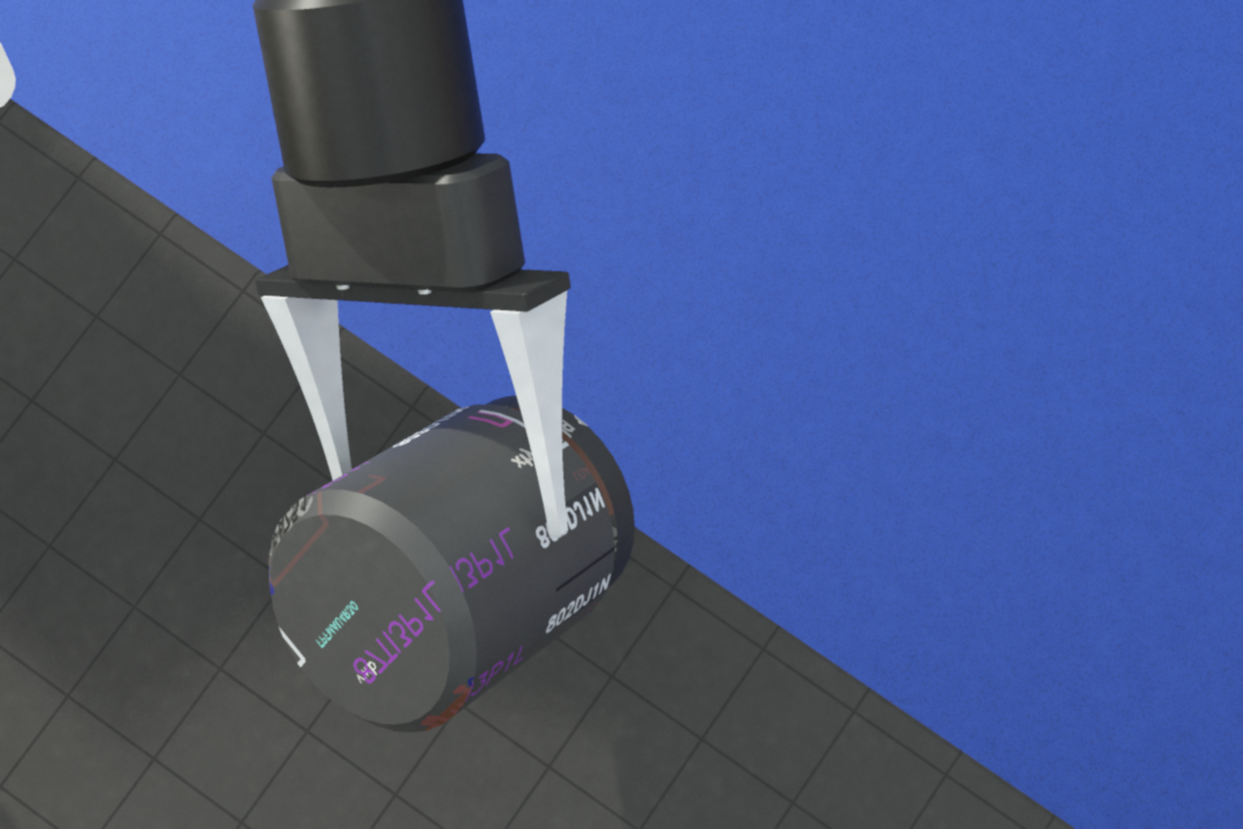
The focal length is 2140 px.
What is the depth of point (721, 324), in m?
1.632
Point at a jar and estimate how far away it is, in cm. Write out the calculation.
Position in the image: (445, 564)
Edges: (299, 665), (600, 439)
Size in the image = √((600 - 299)² + (665 - 439)²) = 376 px
Physical size ≈ 12.7 cm
Depth = focal length × physical size / size in the image = 2140 × 12.7 / 376 = 72.3 cm
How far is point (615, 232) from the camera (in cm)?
164.9
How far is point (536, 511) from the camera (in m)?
0.695
